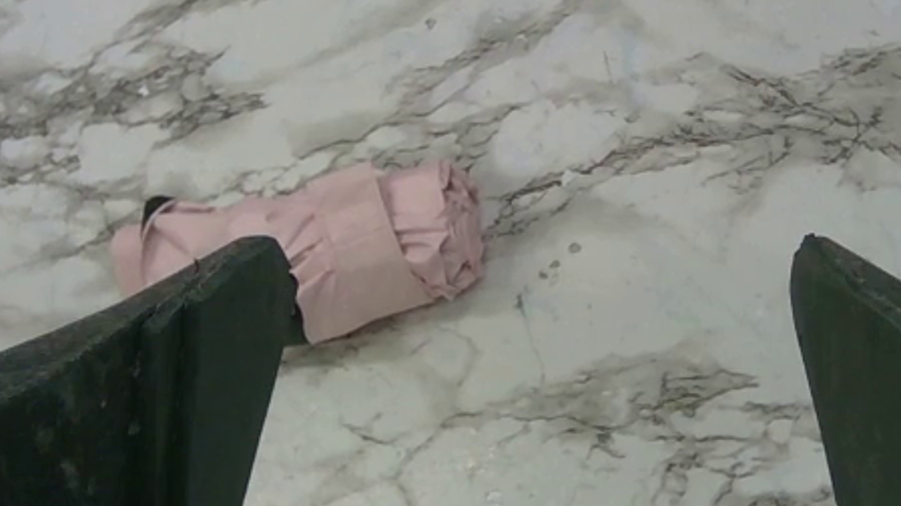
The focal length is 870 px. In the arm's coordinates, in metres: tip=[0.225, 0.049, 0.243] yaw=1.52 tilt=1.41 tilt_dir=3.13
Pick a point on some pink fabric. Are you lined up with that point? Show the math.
Pink fabric: pixel (376, 231)
Going straight down, the gripper lands at: (703, 485)
Offset right in the picture ≈ -0.123 m
Offset up in the picture ≈ 0.098 m
Picture right, in the arm's axes = (cos(yaw), sin(yaw)) = (cos(1.52), sin(1.52)) = (0.051, 0.999)
Picture up, in the arm's axes = (-sin(yaw), cos(yaw)) = (-0.999, 0.051)
Move = offset right × picture right + offset up × picture up = -0.123 × (0.051, 0.999) + 0.098 × (-0.999, 0.051) = (-0.104, -0.118) m
New position = tip + move = (0.225, 0.049) + (-0.104, -0.118) = (0.121, -0.069) m
Distance to move = √((-0.104)² + (-0.118)²) = 0.157 m
Lined up (within 0.02 m)? 0.157 ≥ 0.02, so no
